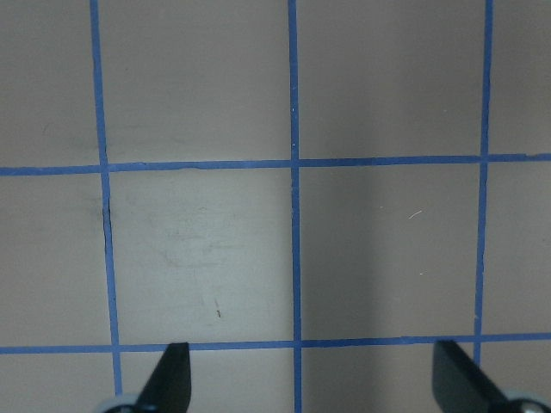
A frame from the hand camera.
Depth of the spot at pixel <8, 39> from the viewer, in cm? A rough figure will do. About 48 cm.
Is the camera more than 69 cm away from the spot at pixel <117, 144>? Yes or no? no
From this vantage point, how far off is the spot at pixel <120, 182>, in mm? Approximately 504 mm.
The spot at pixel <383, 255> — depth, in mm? Roughly 518 mm from the viewpoint.
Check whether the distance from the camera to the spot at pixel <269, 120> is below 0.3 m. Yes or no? no
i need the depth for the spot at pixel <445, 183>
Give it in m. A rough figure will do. It's roughly 0.51 m from the lens.
